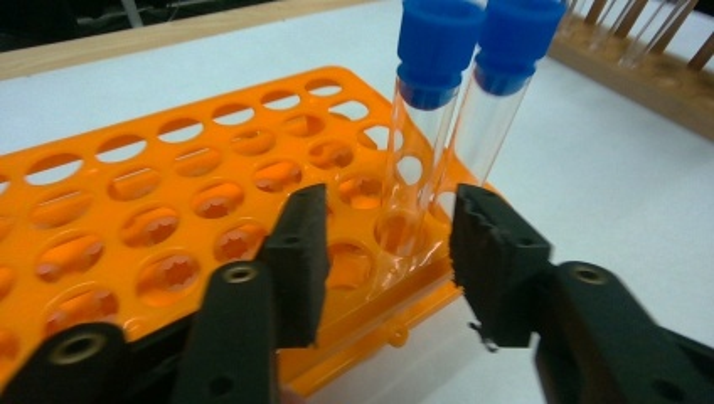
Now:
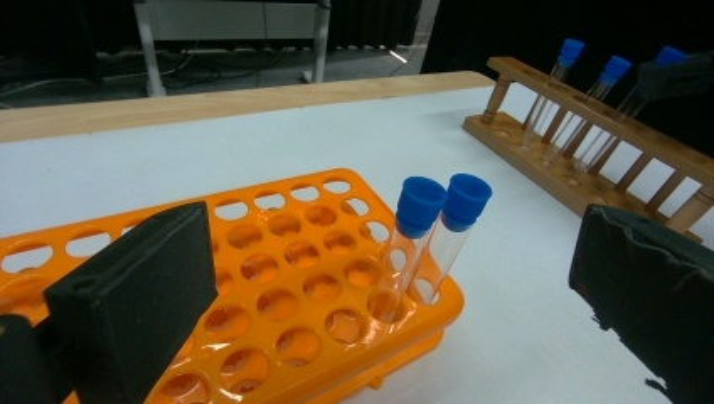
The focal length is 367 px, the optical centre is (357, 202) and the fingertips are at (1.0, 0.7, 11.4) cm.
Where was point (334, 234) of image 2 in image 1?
[322, 147]
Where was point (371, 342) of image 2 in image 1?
[387, 284]
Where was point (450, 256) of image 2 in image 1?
[490, 150]
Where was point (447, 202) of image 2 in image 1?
[485, 31]
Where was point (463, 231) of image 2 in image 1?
[513, 93]
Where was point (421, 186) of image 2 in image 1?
[439, 3]
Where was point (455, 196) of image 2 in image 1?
[500, 19]
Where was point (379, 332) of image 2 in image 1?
[397, 270]
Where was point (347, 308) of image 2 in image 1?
[347, 242]
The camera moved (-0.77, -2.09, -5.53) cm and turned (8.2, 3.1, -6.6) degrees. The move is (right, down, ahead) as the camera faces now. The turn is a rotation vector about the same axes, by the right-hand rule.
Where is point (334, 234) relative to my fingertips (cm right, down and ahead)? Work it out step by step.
In image 1: (322, 147)
Lens distortion: small
Corrected for the turn = (322, 147) rotated by (-8.2, -3.1, 6.6) degrees = (306, 195)
Parallax in y = 195 - 234 = -39 px
Pixels from centre = 195 - 202 = -7 px
Depth = (focal length * move down - pixels from centre * move ahead) / parallax = (367 * (-2.09) - (-7) * (-5.53)) / (-39) = (-767.03 - 38.71) / (-39) = -805.74 / (-39) = 20.7 cm
Right of the camera = (x - centre x) * depth / focal length = (334 - 357) * 20.7 / 367 = -1.3 cm
Down from the camera = (y - centre y) * depth / focal length = (234 - 202) * 20.7 / 367 = 1.8 cm
Offset = (right, down, depth) - fingertips = (-1.3, 1.8, 20.7) - (1.0, 0.7, 11.4) = (-2.3, 1.1, 9.3) cm
Between the fingers? no
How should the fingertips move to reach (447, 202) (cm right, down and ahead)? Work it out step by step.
In image 1: (485, 31)
Lens distortion: small
Corrected for the turn = (485, 31) rotated by (-8.2, -3.1, 6.6) degrees = (472, 107)
Parallax in y = 107 - 202 = -95 px
Pixels from centre = 107 - 202 = -95 px
Depth = (focal length * move down - pixels from centre * move ahead) / parallax = (367 * (-2.09) - (-95) * (-5.53)) / (-95) = (-767.03 - 525.35) / (-95) = -1292.38 / (-95) = 13.6 cm
Right of the camera = (x - centre x) * depth / focal length = (447 - 357) * 13.6 / 367 = 3.3 cm
Down from the camera = (y - centre y) * depth / focal length = (202 - 202) * 13.6 / 367 = 0.0 cm
Offset = (right, down, depth) - fingertips = (3.3, 0.0, 13.6) - (1.0, 0.7, 11.4) = (2.3, -0.7, 2.2) cm
Between the fingers? no
